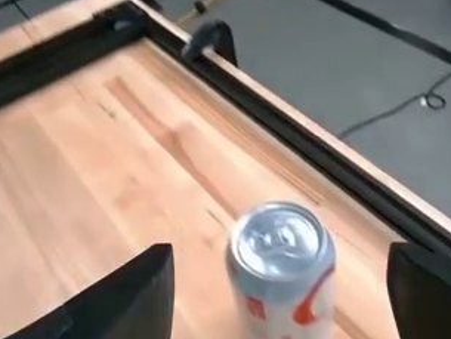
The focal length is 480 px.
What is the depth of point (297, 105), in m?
1.820
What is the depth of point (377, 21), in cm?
212.7
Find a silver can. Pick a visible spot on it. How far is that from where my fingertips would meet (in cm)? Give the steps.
Where the fingertips would meet: pixel (290, 261), depth ≈ 10.9 cm
Silver can: pixel (281, 246), depth ≈ 27.1 cm
Ahead = object depth − fingertip depth = 27.1 − 10.9 = 16.2 cm
Right of the fingertips ≈ 1.1 cm
Down from the fingertips ≈ 1.9 cm
Straight-line distance = √(ahead² + right² + down²) = √(16.2² + 1.1² + 1.9²) = 16.3 cm
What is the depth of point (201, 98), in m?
0.562
